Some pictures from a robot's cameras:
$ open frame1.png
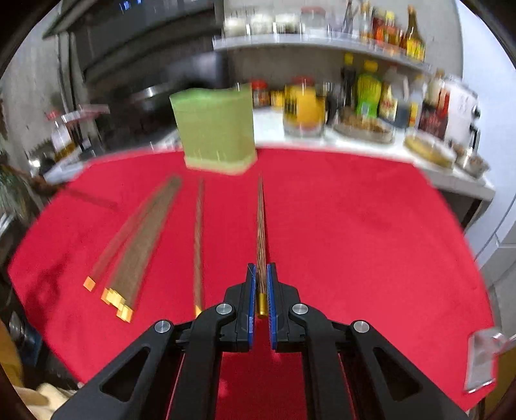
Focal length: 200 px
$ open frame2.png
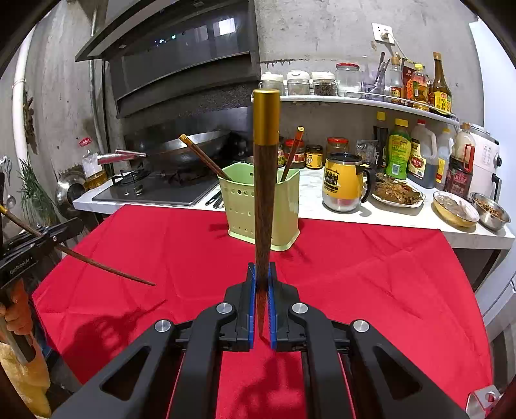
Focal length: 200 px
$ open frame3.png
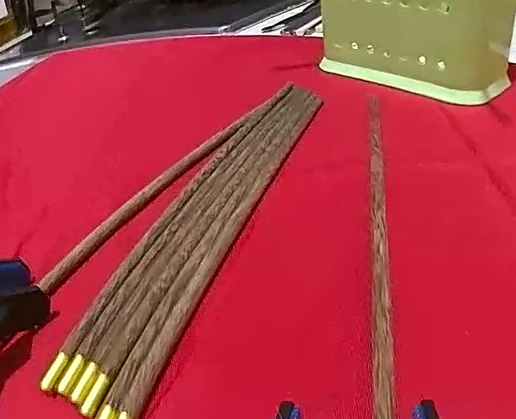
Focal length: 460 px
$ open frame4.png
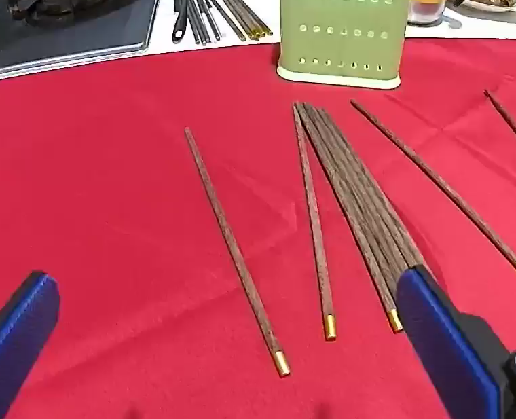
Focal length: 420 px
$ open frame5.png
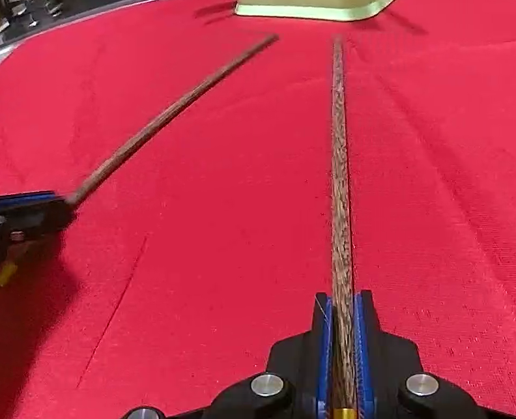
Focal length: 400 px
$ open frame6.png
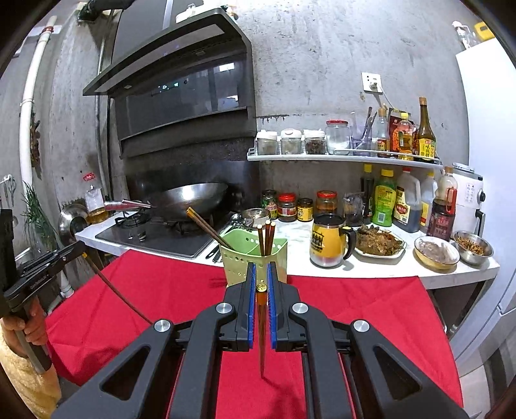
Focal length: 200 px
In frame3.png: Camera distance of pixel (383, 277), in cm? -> 16.2 centimetres
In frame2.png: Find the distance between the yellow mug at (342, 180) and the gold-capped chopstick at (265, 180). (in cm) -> 40.4 centimetres
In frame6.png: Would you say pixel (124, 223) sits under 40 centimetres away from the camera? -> no
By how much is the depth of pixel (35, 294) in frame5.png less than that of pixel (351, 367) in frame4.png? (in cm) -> 7.1 centimetres
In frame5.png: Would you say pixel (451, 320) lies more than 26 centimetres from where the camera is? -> no
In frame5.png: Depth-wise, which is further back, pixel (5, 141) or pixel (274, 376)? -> pixel (5, 141)
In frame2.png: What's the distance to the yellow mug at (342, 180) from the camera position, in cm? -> 41.6 centimetres
